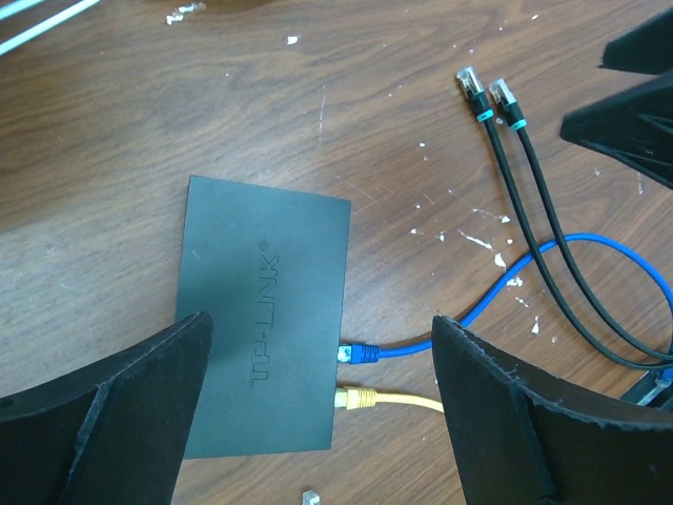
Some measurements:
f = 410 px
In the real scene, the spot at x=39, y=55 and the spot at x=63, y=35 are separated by eighteen millimetres, point to point.
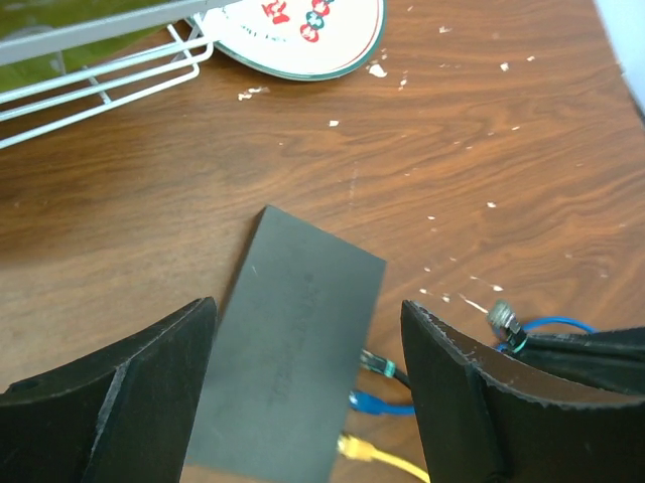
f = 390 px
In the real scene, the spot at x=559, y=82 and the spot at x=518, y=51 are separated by seventy-five millimetres, point to point.
